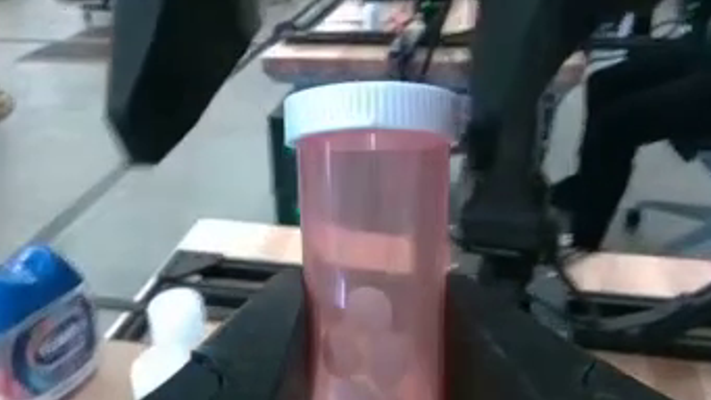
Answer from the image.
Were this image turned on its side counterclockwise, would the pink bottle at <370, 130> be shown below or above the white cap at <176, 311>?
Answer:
Above
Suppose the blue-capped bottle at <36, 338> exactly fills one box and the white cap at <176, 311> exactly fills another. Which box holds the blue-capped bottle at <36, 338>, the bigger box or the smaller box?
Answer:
The bigger box
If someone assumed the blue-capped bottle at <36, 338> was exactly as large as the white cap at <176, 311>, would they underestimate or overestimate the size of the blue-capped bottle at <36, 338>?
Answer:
Underestimate
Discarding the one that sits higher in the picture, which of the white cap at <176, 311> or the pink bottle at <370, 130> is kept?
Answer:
The white cap
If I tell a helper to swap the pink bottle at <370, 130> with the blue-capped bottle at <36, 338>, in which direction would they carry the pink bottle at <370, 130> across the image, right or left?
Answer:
Left
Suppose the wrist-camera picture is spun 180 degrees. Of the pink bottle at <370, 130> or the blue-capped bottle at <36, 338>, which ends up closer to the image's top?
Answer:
The blue-capped bottle
